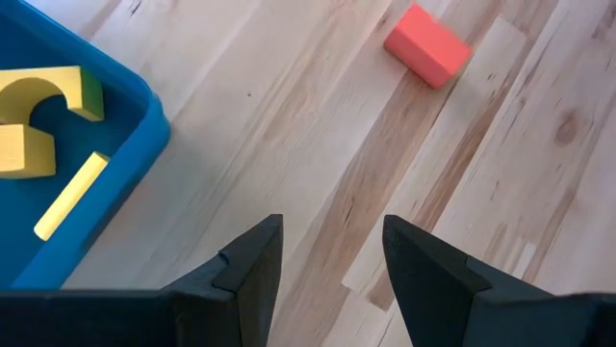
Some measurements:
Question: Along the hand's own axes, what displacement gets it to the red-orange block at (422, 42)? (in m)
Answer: 0.076 meters to the right, 0.071 meters up and 0.166 meters forward

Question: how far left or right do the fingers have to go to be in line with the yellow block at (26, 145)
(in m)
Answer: 0.193 meters to the left

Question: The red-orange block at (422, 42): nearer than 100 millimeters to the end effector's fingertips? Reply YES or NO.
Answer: NO

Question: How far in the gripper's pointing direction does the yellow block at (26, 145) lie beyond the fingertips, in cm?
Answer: 9.6 centimeters

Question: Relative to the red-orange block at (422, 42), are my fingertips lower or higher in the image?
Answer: lower

